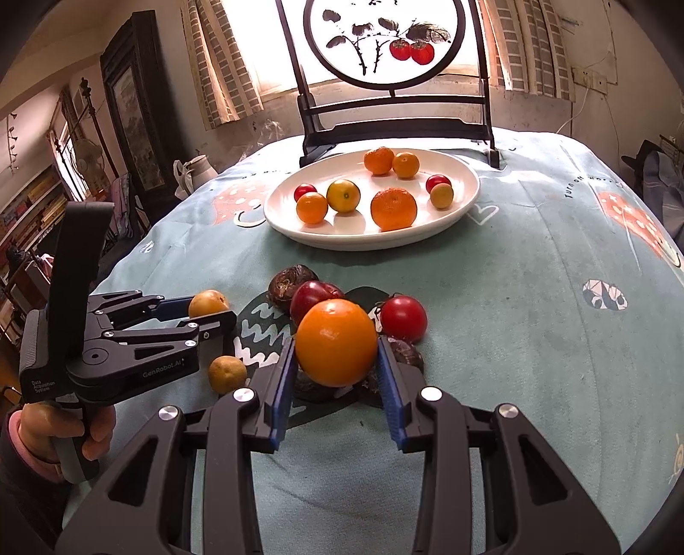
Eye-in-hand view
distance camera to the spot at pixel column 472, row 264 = 20.1 centimeters
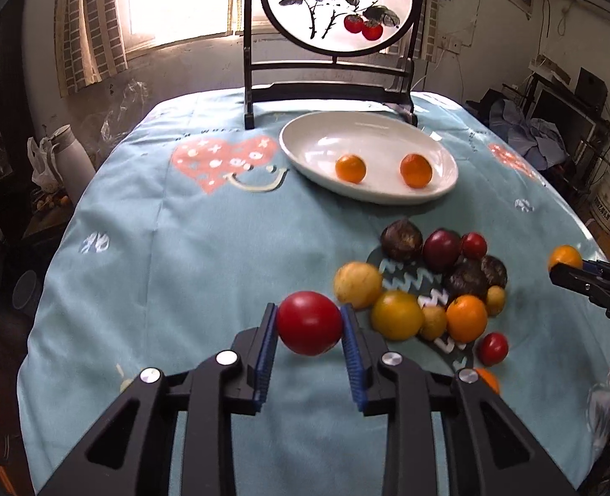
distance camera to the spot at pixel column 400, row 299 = 17.5 centimeters
